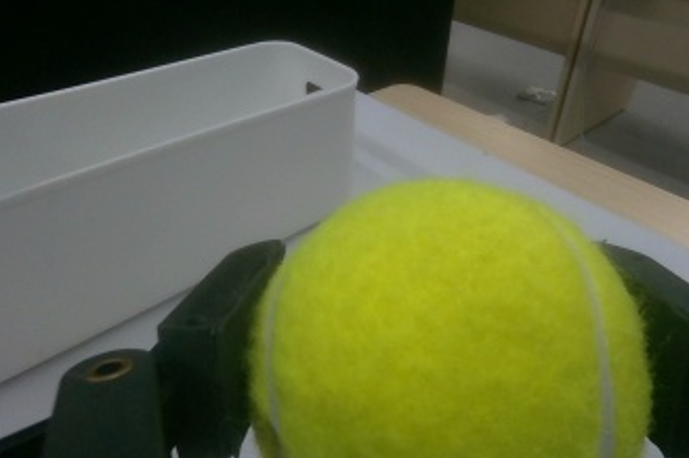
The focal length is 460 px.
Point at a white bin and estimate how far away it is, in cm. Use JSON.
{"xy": [137, 196], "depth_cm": 21.2}
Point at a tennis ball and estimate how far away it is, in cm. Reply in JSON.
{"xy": [452, 337], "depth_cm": 5.1}
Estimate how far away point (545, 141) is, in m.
0.459
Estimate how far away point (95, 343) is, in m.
0.237
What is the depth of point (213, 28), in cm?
91.6
